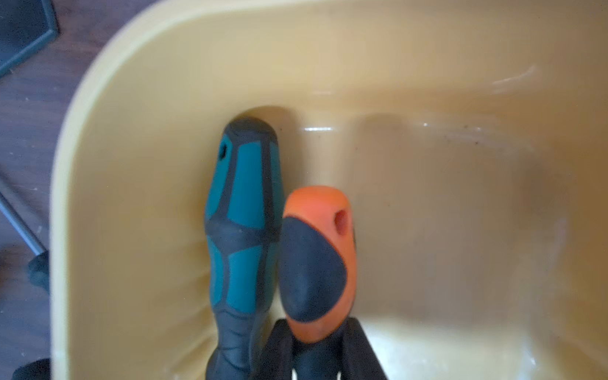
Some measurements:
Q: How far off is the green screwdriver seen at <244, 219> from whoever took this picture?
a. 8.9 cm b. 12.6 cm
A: a
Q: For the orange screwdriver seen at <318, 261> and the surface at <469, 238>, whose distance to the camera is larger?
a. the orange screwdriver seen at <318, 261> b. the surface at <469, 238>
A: b
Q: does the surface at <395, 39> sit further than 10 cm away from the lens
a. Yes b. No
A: b
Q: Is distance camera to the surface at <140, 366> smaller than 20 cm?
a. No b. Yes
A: b
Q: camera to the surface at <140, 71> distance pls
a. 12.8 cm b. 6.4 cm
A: b
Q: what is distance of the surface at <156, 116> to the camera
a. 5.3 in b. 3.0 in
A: b
